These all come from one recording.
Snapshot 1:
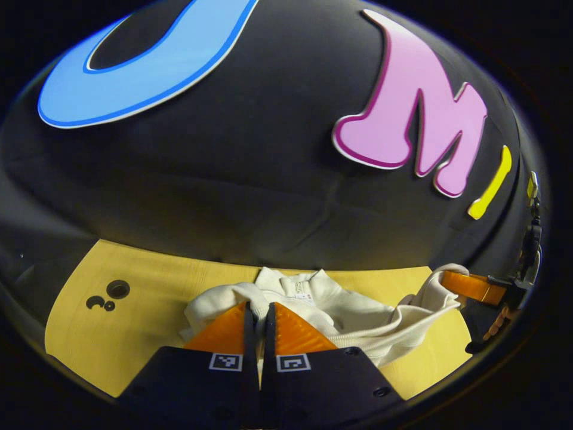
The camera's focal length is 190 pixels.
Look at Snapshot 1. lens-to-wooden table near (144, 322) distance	0.207 meters
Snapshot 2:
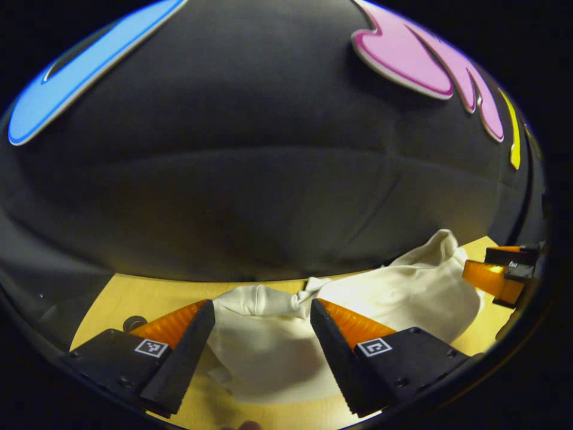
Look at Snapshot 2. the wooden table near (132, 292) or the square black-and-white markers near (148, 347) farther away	the wooden table
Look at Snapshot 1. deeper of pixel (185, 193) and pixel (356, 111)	pixel (185, 193)
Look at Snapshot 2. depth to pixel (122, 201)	0.132 meters
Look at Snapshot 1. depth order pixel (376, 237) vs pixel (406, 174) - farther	pixel (376, 237)
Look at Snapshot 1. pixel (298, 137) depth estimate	0.174 meters
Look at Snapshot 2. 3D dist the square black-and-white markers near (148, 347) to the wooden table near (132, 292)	0.311 meters
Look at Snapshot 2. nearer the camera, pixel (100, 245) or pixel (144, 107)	pixel (144, 107)
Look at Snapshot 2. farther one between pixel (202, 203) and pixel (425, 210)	pixel (425, 210)
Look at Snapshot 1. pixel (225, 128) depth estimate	0.156 meters
